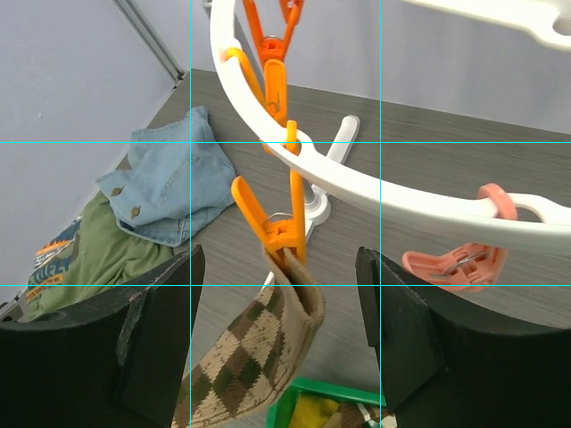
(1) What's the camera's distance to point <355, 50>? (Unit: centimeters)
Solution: 58.3 centimeters.
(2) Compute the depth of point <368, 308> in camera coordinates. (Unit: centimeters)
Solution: 13.7 centimeters.
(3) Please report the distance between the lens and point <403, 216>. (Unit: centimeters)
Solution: 11.1 centimeters.
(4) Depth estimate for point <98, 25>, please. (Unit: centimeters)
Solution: 73.1 centimeters.
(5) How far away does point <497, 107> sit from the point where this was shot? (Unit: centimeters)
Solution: 54.2 centimeters.
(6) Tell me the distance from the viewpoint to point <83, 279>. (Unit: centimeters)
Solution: 61.3 centimeters.
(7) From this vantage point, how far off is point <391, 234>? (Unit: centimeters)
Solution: 53.3 centimeters.
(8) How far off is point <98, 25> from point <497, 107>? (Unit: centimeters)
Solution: 78.8 centimeters.
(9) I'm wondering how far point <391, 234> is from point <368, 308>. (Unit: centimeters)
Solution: 41.6 centimeters.
